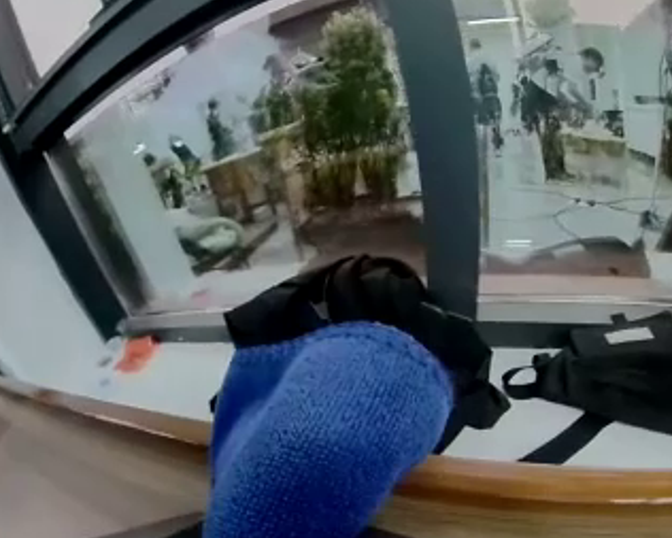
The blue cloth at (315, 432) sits 0.062 meters from the camera.
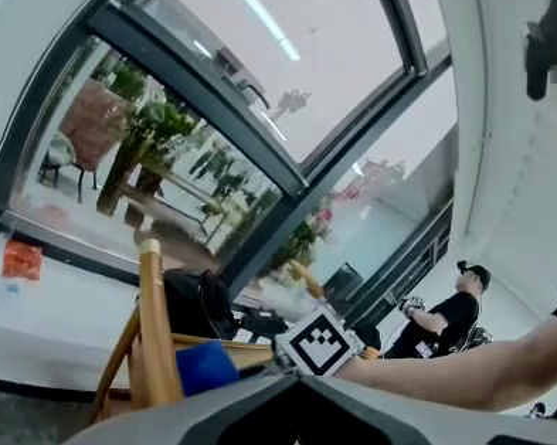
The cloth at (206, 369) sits 0.203 meters from the camera.
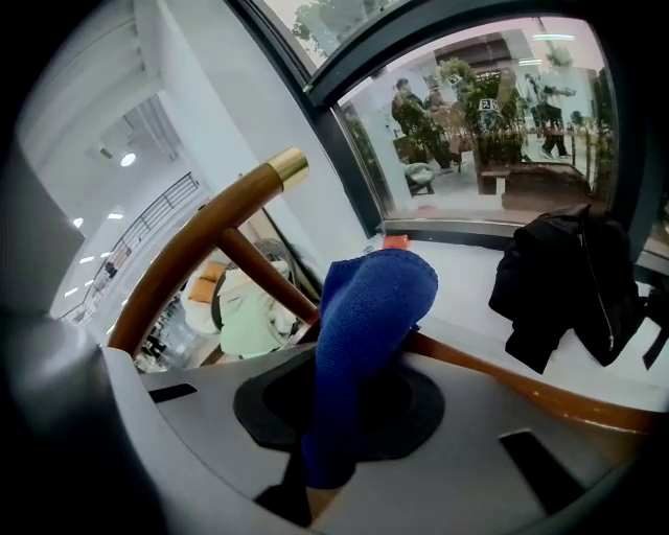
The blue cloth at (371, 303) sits 0.069 meters from the camera.
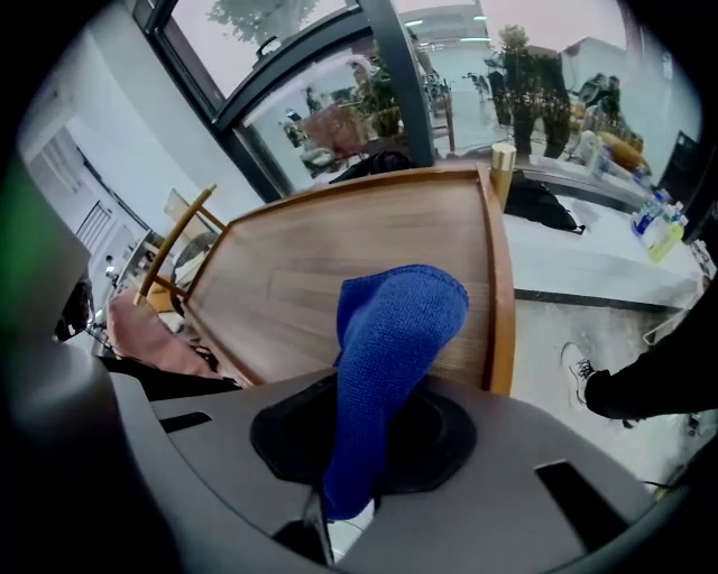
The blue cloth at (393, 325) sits 0.068 meters from the camera.
